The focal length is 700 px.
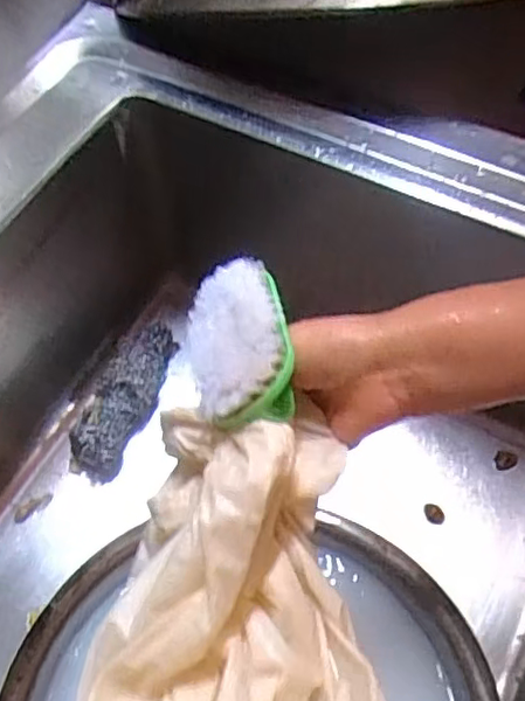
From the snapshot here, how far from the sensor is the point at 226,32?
57.4 centimetres

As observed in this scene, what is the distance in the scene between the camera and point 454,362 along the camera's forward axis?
34.3 cm

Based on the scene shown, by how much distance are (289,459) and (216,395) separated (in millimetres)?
46

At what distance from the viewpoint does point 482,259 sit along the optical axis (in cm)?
55.2

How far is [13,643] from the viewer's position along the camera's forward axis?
0.604 m

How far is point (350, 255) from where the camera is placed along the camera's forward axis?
0.632m

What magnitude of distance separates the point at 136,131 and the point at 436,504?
1.416 feet

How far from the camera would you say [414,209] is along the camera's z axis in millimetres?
549

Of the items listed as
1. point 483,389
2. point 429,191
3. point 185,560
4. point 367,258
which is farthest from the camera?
point 367,258

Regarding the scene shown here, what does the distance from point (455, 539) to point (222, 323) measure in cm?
39.1

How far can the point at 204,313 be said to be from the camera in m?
0.400

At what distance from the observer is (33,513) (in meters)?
0.667

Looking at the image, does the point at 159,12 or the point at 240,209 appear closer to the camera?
the point at 159,12

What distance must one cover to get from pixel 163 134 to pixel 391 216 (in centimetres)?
20.3

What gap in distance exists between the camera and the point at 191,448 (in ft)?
1.166

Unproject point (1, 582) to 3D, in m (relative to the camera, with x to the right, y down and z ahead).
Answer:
(-0.240, 0.214, 0.631)

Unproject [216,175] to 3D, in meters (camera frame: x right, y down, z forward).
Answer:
(-0.040, -0.150, 0.628)

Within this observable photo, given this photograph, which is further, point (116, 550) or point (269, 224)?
point (269, 224)

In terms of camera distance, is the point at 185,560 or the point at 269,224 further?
the point at 269,224

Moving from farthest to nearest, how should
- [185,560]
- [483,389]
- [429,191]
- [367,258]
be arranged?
[367,258] → [429,191] → [483,389] → [185,560]

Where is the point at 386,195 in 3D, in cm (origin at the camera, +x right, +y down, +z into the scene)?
(9.5, -11.7, 55.1)

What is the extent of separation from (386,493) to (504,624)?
0.156m

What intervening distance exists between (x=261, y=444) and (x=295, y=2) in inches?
14.04
